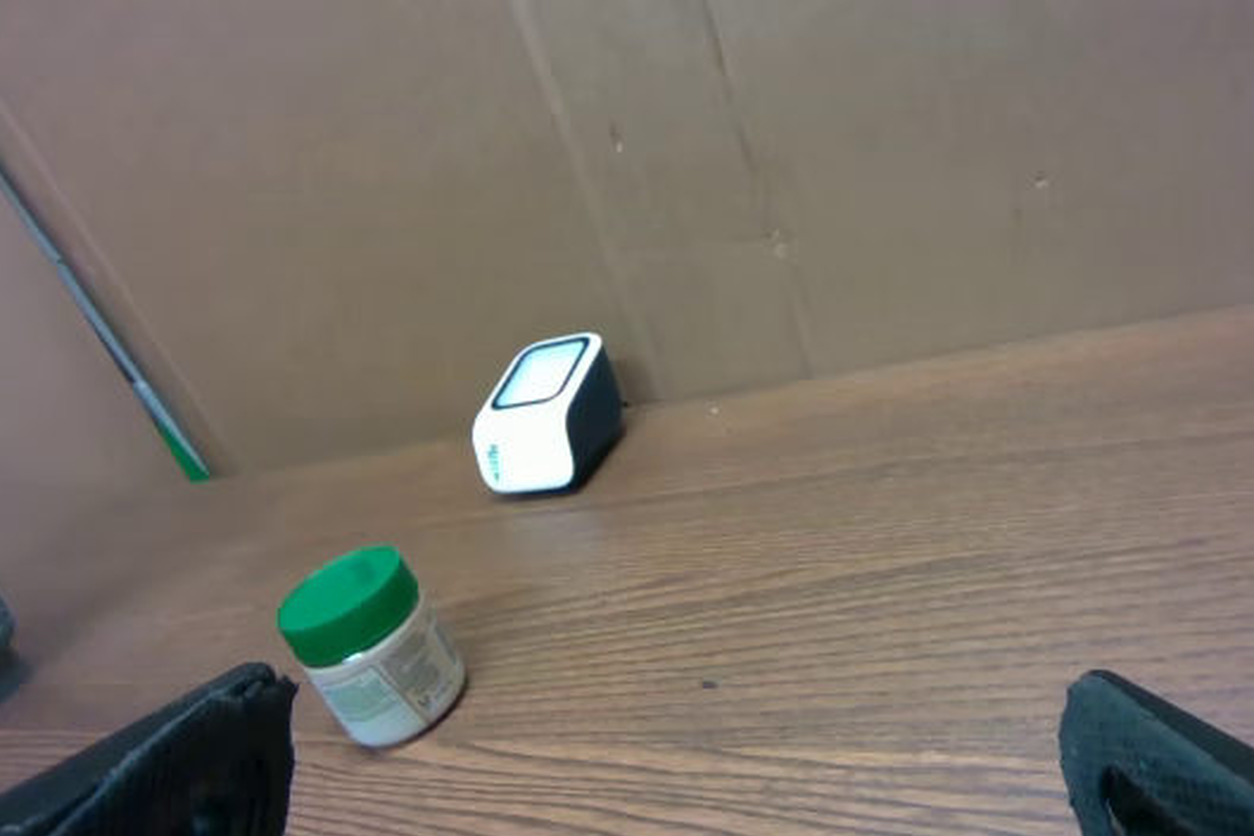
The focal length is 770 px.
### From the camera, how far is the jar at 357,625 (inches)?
About 14.4 inches.

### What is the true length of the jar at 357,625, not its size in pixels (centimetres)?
10.0 centimetres end to end.

